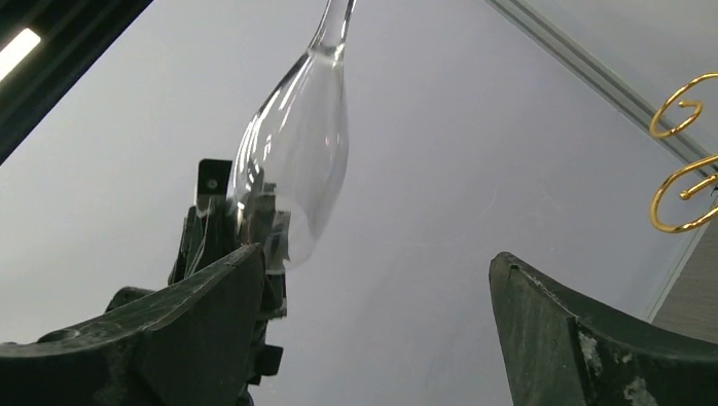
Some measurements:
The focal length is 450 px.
Input: Estimate depth: the spot at pixel (200, 54).
Output: 720 mm
Input: distance from camera to the spot at pixel (494, 375)?
Output: 713 mm
Input: Give me the depth of the spot at pixel (201, 150).
Output: 705 mm
Input: Find the distance between the spot at pixel (156, 6) and the camera.
Output: 722 mm
Input: Report the depth value at the spot at pixel (468, 302).
Output: 722 mm
Input: depth from camera for the spot at pixel (430, 69)
Output: 757 mm
